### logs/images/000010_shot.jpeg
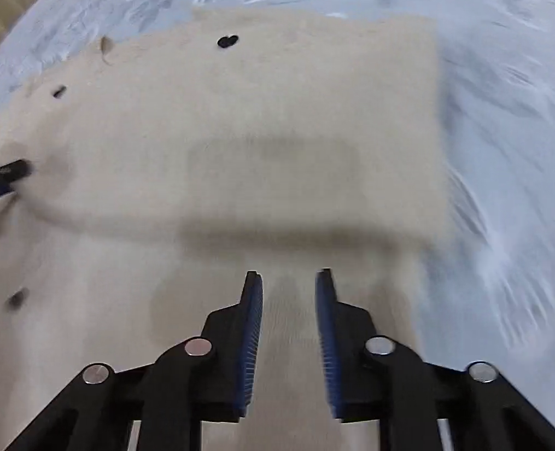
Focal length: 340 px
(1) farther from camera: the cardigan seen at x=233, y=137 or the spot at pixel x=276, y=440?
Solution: the cardigan seen at x=233, y=137
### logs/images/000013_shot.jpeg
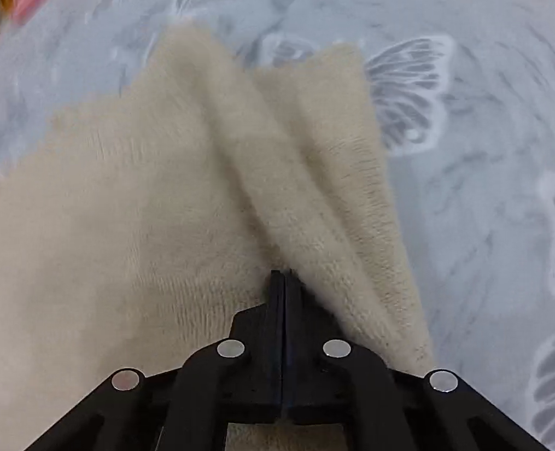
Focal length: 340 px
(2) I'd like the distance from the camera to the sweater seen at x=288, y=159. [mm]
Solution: about 124 mm
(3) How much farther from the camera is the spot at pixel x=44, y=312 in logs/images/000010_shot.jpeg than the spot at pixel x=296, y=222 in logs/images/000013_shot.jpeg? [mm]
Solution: 83 mm
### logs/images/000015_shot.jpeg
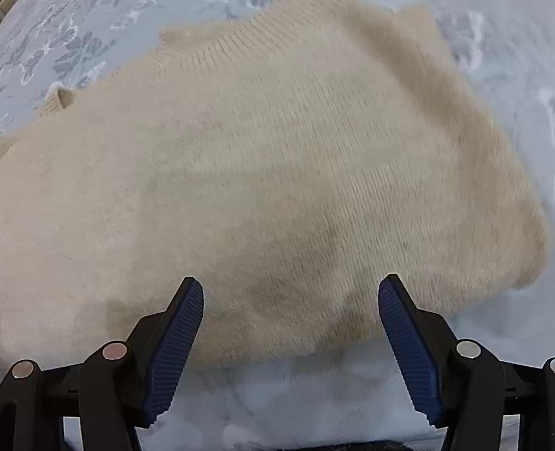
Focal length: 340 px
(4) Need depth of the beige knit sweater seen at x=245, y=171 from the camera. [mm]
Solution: about 168 mm
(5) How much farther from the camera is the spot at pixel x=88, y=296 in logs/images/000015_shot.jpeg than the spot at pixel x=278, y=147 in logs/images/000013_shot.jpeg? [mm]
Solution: 35 mm
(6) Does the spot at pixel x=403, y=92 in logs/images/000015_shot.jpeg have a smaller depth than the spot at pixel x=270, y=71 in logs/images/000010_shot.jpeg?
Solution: yes
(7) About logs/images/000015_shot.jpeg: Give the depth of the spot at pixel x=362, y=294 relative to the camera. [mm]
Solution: about 135 mm
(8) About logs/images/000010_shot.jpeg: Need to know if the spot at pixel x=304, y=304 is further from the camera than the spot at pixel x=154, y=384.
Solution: yes
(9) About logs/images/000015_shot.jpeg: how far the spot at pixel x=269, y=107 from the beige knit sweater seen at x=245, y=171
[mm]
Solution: about 44 mm
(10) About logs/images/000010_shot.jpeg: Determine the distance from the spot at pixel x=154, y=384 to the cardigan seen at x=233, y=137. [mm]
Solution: about 159 mm
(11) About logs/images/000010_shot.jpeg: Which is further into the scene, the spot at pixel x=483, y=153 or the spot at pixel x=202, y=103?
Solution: the spot at pixel x=202, y=103
